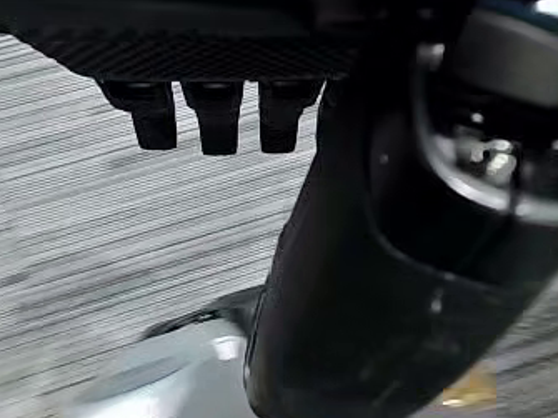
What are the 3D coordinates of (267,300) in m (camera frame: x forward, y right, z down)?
(0.085, -0.002, 0.016)

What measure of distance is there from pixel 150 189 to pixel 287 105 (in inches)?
19.45

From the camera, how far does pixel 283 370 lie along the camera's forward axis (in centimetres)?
8.5

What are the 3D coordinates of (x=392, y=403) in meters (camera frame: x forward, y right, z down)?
(0.077, 0.017, 0.030)

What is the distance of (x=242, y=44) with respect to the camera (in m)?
0.073

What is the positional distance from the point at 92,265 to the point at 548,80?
22.78 inches

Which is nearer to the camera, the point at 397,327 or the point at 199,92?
the point at 397,327

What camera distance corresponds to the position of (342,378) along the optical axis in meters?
0.078

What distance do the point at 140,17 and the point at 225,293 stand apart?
53.7 centimetres

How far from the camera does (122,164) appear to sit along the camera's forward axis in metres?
0.598

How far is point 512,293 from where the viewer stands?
0.055m

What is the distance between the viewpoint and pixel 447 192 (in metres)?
0.052

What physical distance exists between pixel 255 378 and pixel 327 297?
3.8 centimetres

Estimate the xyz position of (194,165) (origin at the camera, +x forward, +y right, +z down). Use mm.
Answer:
(607, -102, -52)

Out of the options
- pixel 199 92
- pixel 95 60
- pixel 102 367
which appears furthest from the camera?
pixel 102 367

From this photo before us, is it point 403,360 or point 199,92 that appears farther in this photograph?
point 199,92

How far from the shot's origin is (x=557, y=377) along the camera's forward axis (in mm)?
597

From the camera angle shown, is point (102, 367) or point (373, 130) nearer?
point (373, 130)

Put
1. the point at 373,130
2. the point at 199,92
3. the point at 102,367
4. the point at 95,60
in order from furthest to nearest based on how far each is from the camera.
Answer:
the point at 102,367 > the point at 199,92 > the point at 95,60 > the point at 373,130

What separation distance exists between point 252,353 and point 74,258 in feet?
1.716

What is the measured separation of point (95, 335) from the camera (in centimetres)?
55.5

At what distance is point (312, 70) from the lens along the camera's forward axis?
7.7 cm
